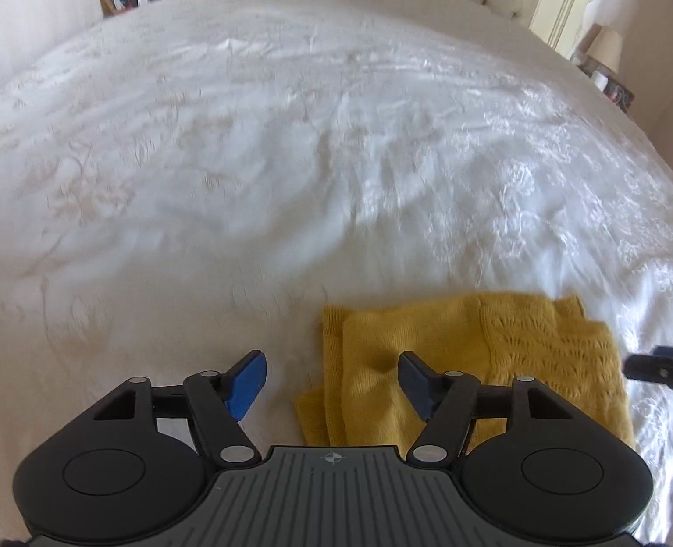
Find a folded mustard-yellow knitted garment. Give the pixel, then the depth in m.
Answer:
(503, 354), 0.159 m

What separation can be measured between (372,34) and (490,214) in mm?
542

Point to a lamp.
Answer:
(605, 43)

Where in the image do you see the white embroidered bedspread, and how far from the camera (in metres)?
(292,165), 0.254 metres

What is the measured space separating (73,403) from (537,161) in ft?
1.618

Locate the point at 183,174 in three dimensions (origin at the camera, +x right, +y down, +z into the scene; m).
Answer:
(-0.122, -0.080, 0.232)

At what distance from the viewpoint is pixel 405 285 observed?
0.203m

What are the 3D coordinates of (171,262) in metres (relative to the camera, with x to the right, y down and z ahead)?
(-0.104, -0.008, 0.187)

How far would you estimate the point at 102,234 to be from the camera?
7.46 inches

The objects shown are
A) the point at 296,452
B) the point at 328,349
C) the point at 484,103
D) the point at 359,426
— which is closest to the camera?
the point at 296,452

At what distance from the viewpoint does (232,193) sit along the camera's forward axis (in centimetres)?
22.8

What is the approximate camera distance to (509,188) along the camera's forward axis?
0.940 feet

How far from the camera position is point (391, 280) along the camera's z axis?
204 mm

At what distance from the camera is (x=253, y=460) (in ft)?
0.194

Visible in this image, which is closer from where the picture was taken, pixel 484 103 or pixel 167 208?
pixel 167 208

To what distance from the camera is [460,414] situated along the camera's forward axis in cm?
7.4

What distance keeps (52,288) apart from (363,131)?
0.298 metres

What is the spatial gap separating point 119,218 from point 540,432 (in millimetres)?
263

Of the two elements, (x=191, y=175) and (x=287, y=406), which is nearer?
(x=287, y=406)

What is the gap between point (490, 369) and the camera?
153 millimetres
